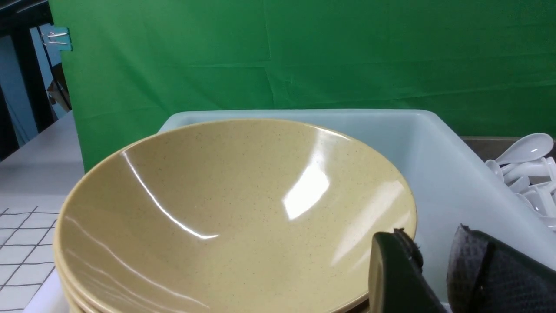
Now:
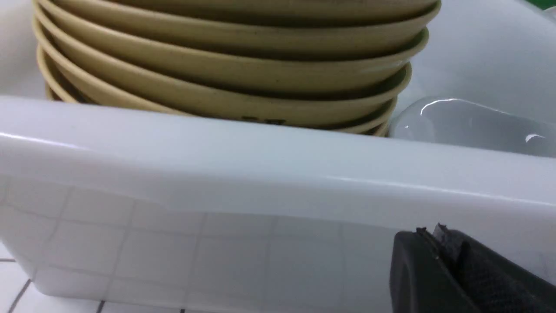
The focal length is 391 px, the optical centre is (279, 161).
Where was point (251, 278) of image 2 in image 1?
out of view
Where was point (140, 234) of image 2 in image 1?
out of view
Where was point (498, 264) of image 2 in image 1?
on the gripper
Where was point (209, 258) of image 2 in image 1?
out of view
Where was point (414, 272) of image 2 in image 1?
on the gripper
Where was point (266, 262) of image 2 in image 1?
out of view
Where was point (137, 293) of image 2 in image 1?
out of view
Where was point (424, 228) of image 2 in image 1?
on the gripper
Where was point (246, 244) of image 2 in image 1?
out of view
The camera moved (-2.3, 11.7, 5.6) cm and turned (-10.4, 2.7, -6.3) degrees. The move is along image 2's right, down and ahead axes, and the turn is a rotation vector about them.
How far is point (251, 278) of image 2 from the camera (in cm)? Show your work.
Match in image 1: out of view, so can't triangulate
Depth: about 18.5 cm
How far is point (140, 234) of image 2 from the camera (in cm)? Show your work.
Match in image 1: out of view, so can't triangulate
Depth: about 16.1 cm
